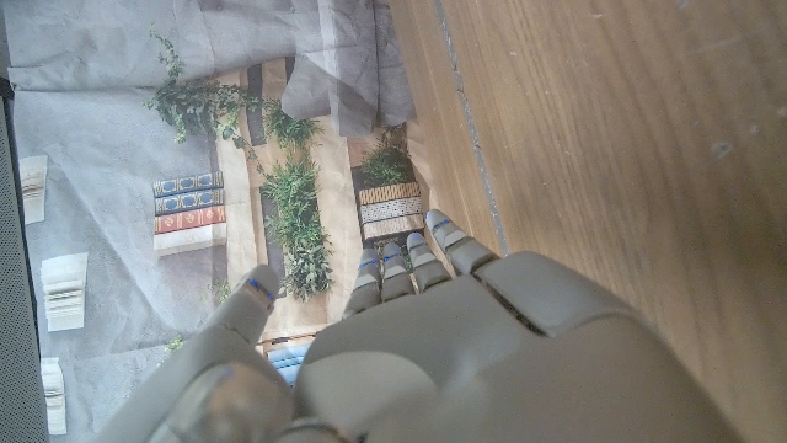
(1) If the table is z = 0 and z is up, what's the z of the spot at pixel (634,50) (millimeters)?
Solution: about 0 millimeters
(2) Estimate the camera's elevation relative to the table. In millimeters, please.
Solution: about 106 millimeters
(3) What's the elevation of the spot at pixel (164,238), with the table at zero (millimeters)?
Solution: about 532 millimeters
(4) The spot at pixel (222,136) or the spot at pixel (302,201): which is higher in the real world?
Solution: the spot at pixel (222,136)
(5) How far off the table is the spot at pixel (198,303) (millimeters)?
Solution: about 484 millimeters
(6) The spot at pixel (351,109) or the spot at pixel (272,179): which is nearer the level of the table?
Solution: the spot at pixel (351,109)
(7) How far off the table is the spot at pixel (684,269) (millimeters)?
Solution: about 0 millimeters
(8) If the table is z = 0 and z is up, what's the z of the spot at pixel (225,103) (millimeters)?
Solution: about 364 millimeters
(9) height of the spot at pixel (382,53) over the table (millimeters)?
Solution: about 35 millimeters
